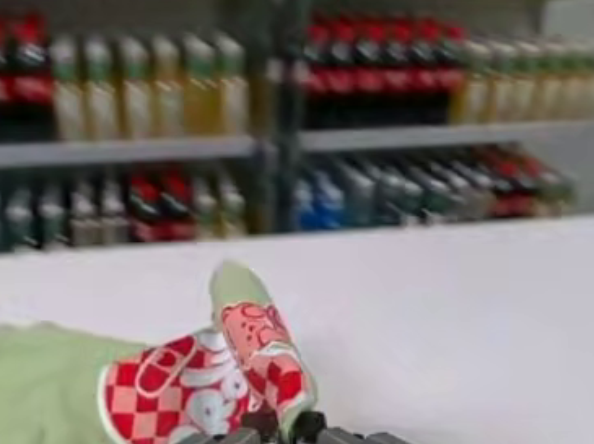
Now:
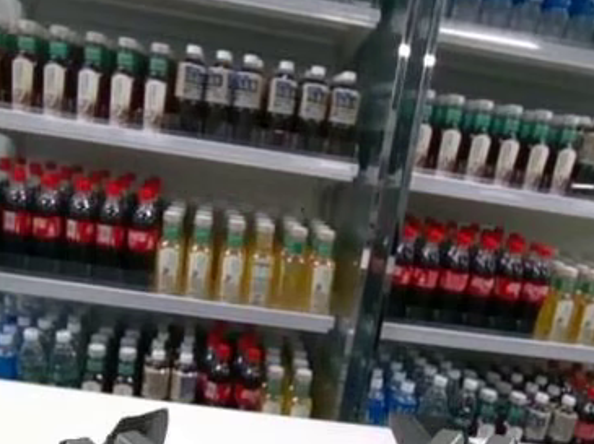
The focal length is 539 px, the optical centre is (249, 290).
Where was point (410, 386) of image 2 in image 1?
[337, 192]
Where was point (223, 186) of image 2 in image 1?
[112, 10]
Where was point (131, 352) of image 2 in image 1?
[53, 209]
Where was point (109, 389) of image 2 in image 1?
[39, 248]
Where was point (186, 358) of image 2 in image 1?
[112, 205]
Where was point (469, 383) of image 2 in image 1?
[392, 180]
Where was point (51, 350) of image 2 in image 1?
out of view
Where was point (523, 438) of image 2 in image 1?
[443, 223]
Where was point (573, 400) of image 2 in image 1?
[488, 180]
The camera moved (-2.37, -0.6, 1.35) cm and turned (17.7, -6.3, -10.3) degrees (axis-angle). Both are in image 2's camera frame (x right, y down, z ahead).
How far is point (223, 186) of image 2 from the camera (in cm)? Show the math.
Match in image 1: (112, 10)
Lens distortion: small
Corrected for the turn = (112, 10) rotated by (-17.7, 6.3, 10.3) degrees = (216, 187)
Parallax in x = 216 - 223 = -7 px, too small to triangulate
Depth ≈ 151.4 cm
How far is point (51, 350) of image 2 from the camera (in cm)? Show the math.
Match in image 1: out of view, so can't triangulate
Depth ≈ 127.7 cm
